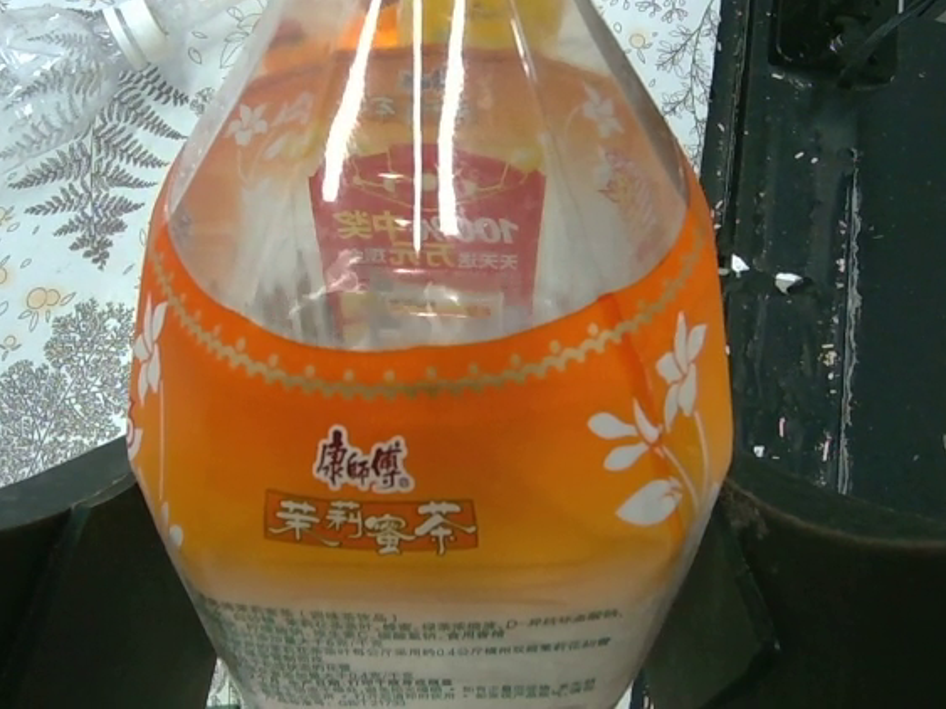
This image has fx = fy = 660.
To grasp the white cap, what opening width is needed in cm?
2.1 cm
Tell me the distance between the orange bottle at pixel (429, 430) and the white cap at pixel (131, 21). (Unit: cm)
33.8 cm
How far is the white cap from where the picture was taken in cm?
32.2 cm
